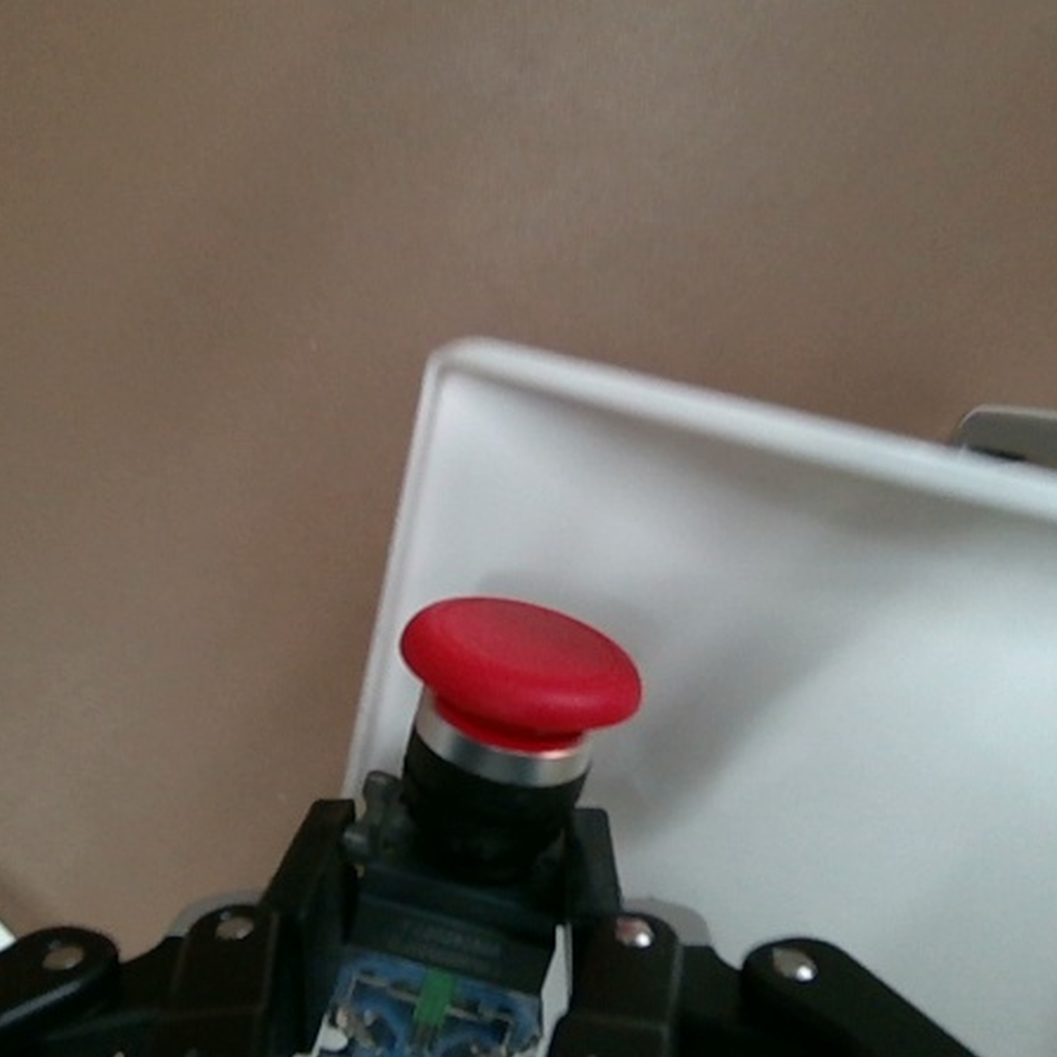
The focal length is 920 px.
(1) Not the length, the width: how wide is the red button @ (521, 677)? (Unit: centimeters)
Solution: 3.4 centimetres
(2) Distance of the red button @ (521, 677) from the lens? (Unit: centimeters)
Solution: 13.5 centimetres
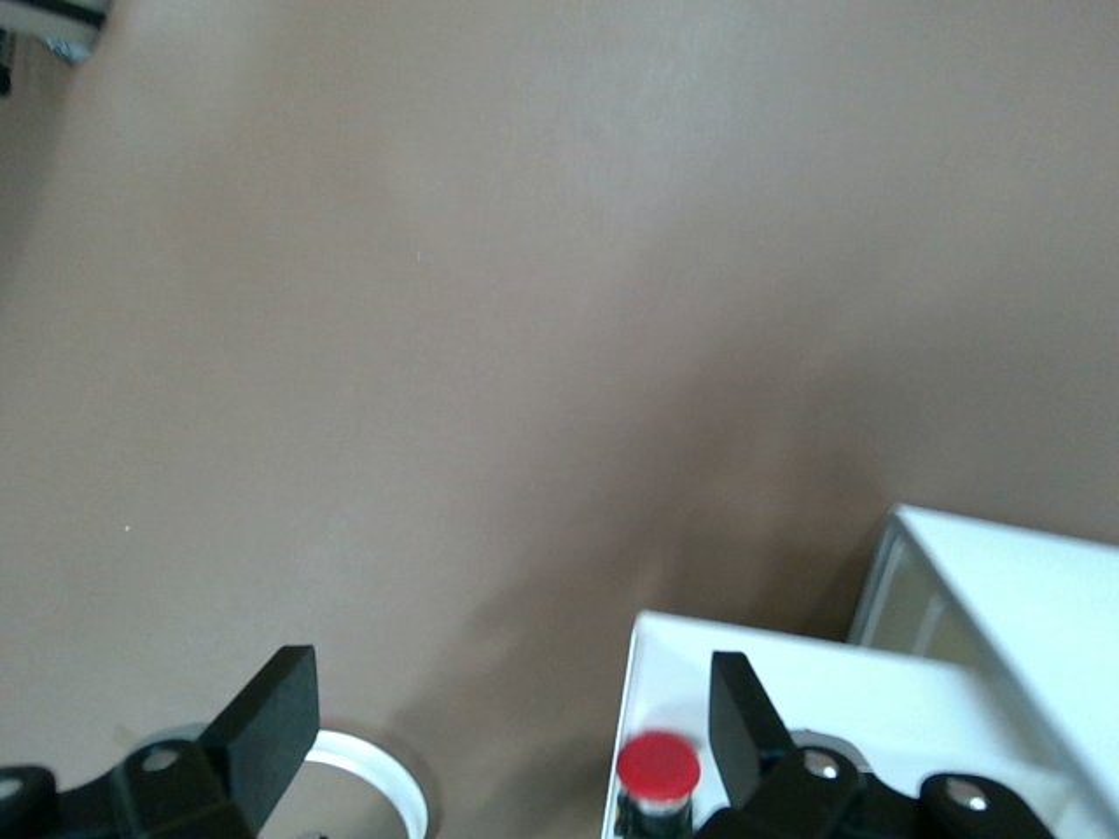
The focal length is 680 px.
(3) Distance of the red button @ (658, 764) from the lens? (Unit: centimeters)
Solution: 29.2 centimetres
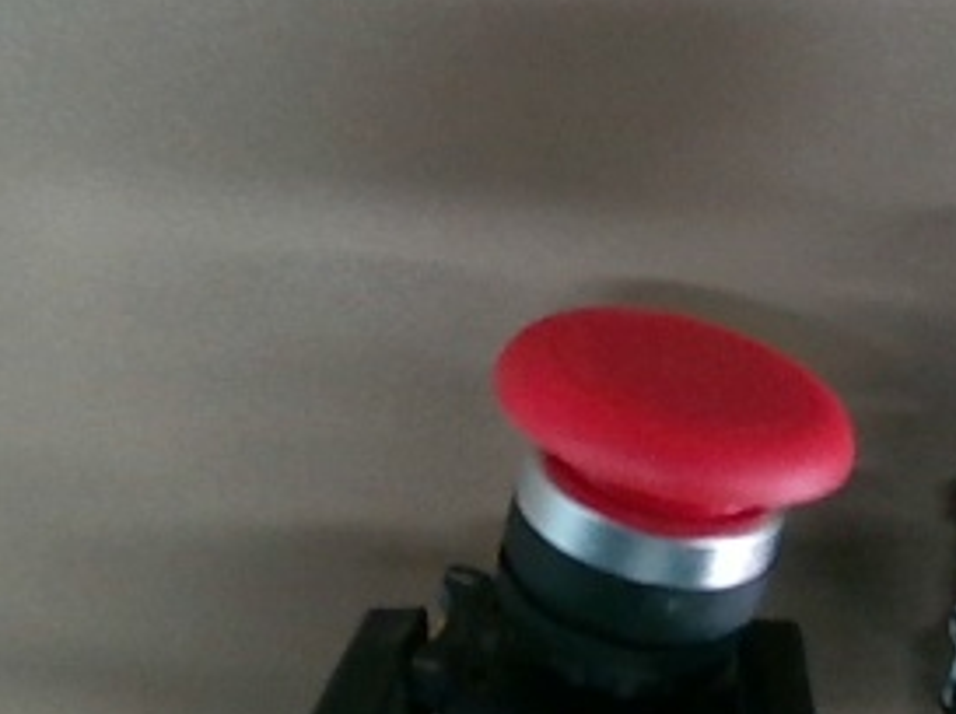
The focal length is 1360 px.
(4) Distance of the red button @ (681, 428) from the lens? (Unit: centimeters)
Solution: 13.6 centimetres
